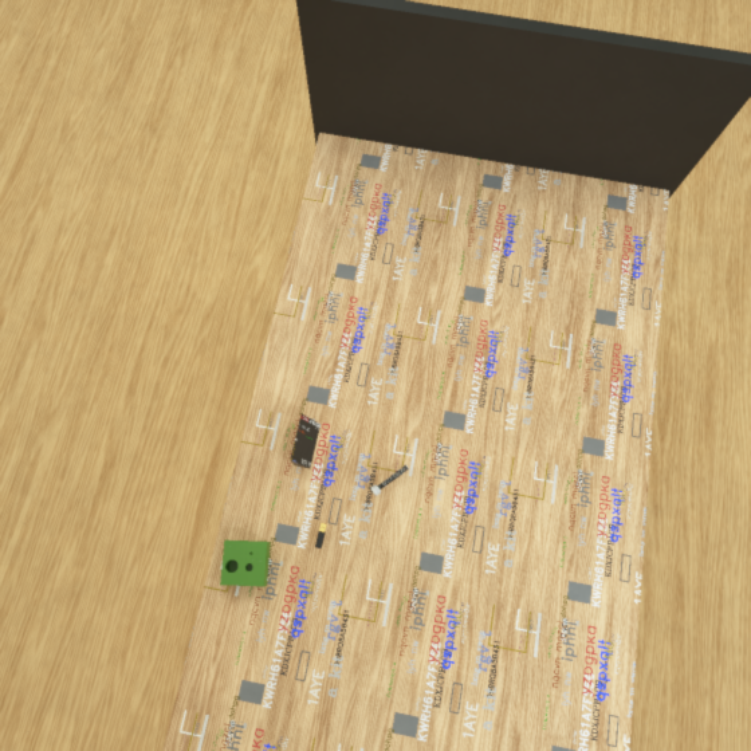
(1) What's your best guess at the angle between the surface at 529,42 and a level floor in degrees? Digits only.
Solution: 90
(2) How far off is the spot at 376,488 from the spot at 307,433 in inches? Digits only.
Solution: 5.4
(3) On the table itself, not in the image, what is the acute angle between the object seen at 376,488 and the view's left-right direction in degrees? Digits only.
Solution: 36
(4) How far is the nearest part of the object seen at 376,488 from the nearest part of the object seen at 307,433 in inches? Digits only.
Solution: 4.0
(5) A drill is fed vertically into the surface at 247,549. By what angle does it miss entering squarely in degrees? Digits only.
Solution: 1
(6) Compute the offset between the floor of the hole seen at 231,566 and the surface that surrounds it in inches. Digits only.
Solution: 1.0
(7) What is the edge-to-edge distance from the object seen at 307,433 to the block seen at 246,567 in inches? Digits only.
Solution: 4.8
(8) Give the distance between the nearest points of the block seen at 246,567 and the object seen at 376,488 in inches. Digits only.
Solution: 6.8
